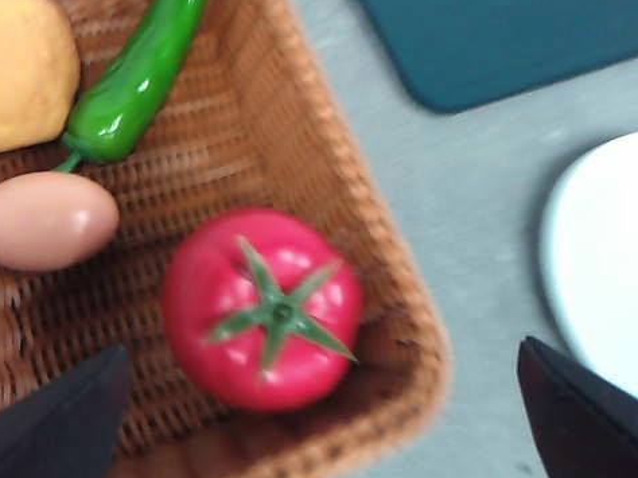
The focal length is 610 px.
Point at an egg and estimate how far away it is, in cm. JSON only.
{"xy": [42, 222], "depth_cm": 25.7}
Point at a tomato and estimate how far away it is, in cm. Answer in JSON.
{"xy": [264, 303], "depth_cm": 22.5}
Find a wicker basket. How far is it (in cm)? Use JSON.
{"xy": [249, 129], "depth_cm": 32.9}
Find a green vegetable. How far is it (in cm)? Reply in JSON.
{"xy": [117, 108], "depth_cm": 29.1}
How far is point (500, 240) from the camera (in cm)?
33.8
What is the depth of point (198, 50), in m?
0.348
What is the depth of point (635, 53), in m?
0.400
